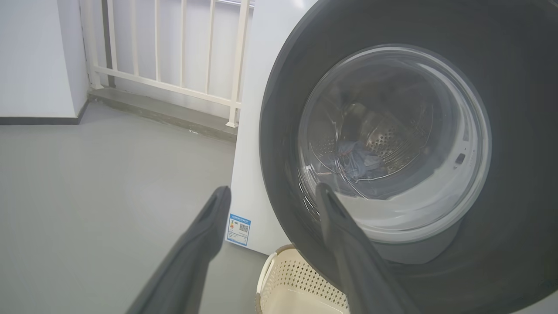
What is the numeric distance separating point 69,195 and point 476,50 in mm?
1151

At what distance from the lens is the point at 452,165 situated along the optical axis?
17.17 inches

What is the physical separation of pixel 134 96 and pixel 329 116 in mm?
1417

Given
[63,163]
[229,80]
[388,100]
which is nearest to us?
[388,100]

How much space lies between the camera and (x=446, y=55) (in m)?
0.341

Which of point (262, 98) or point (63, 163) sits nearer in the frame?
point (262, 98)

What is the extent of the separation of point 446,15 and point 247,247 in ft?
2.295

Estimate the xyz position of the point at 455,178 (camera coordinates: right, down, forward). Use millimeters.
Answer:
(370, 55, 433)

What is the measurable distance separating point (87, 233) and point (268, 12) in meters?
0.768

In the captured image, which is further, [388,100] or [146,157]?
[146,157]

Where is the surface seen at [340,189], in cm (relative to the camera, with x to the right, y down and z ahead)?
(14.8, 9.1, 51.0)

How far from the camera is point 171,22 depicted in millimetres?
1075

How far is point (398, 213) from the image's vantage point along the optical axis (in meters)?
0.497

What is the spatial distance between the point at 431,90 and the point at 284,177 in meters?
0.340

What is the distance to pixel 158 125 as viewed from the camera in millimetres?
1213

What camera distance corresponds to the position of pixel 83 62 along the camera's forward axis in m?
1.171

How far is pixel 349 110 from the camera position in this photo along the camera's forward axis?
0.453 meters

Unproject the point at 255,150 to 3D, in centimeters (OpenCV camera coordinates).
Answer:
(-5.7, -0.4, 51.0)

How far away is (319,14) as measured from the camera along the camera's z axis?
1.174ft

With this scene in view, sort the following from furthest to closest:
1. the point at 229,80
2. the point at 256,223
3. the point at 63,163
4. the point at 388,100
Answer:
the point at 229,80, the point at 63,163, the point at 256,223, the point at 388,100

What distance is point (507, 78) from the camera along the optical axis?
12.37 inches

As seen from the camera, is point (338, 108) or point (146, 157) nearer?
point (338, 108)

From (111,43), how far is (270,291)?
5.031 feet
